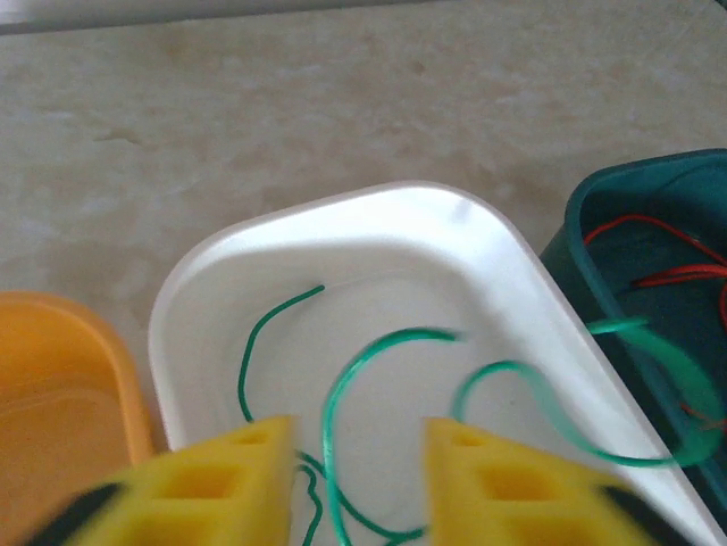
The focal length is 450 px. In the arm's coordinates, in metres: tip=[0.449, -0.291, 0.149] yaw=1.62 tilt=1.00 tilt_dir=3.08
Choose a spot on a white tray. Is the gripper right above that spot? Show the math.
White tray: at (412, 253)
Spot straight below the gripper: (312, 493)
Error right in the picture ≈ 0.046 m
Error up in the picture ≈ 0.117 m
Picture right, in the arm's axes = (cos(yaw), sin(yaw)) = (cos(1.62), sin(1.62)) = (-0.049, 0.999)
Picture up, in the arm's axes = (-sin(yaw), cos(yaw)) = (-0.999, -0.049)
Move = error right * picture right + error up * picture up = 0.046 * (-0.049, 0.999) + 0.117 * (-0.999, -0.049) = (-0.119, 0.040) m
Target = tip + move = (0.449, -0.291) + (-0.119, 0.040) = (0.330, -0.251) m
Distance to move = sqrt((-0.119)^2 + 0.040^2) = 0.126 m
Lined up (within 0.02 m)? 0.126 >= 0.02, so no
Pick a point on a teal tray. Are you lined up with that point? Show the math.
Teal tray: at (679, 190)
Spot straight below the gripper: (312, 493)
Error right in the picture ≈ 0.206 m
Error up in the picture ≈ 0.161 m
Picture right, in the arm's axes = (cos(yaw), sin(yaw)) = (cos(1.62), sin(1.62)) = (-0.049, 0.999)
Picture up, in the arm's axes = (-sin(yaw), cos(yaw)) = (-0.999, -0.049)
Move = error right * picture right + error up * picture up = 0.206 * (-0.049, 0.999) + 0.161 * (-0.999, -0.049) = (-0.171, 0.198) m
Target = tip + move = (0.449, -0.291) + (-0.171, 0.198) = (0.278, -0.093) m
Distance to move = sqrt((-0.171)^2 + 0.198^2) = 0.262 m
Lined up (within 0.02 m)? 0.262 >= 0.02, so no
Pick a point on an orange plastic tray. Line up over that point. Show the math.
Orange plastic tray: at (74, 423)
Spot straight below the gripper: (312, 493)
Error right in the picture ≈ -0.108 m
Error up in the picture ≈ 0.026 m
Picture right, in the arm's axes = (cos(yaw), sin(yaw)) = (cos(1.62), sin(1.62)) = (-0.049, 0.999)
Picture up, in the arm's axes = (-sin(yaw), cos(yaw)) = (-0.999, -0.049)
Move = error right * picture right + error up * picture up = -0.108 * (-0.049, 0.999) + 0.026 * (-0.999, -0.049) = (-0.021, -0.109) m
Target = tip + move = (0.449, -0.291) + (-0.021, -0.109) = (0.428, -0.400) m
Distance to move = sqrt((-0.021)^2 + (-0.109)^2) = 0.111 m
Already lined up (within 0.02 m)? 0.111 >= 0.02, so no
